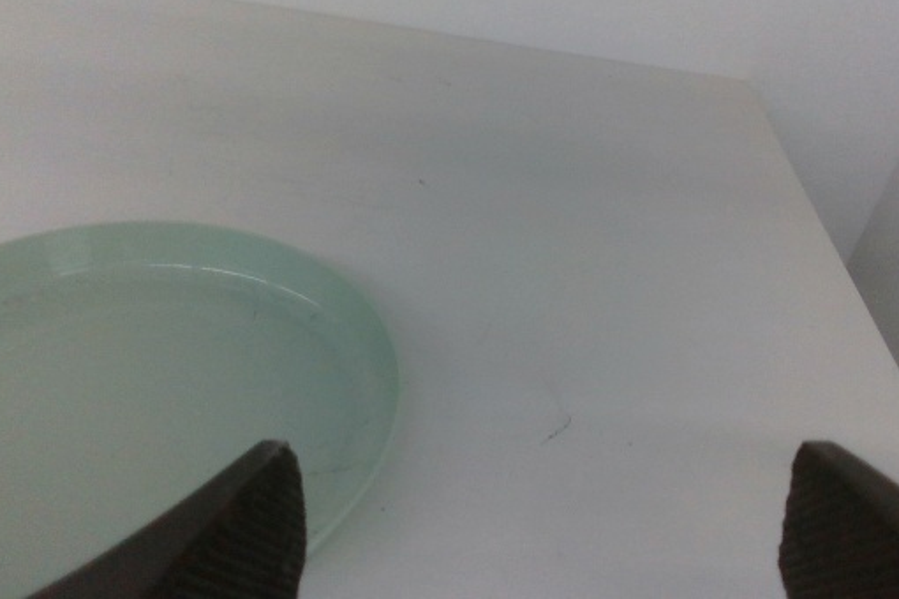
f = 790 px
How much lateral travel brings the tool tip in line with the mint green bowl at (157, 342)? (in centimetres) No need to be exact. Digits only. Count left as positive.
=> 14
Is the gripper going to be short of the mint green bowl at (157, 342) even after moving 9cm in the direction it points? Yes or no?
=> yes
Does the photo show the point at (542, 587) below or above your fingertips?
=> below
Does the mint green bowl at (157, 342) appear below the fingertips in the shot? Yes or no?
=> no
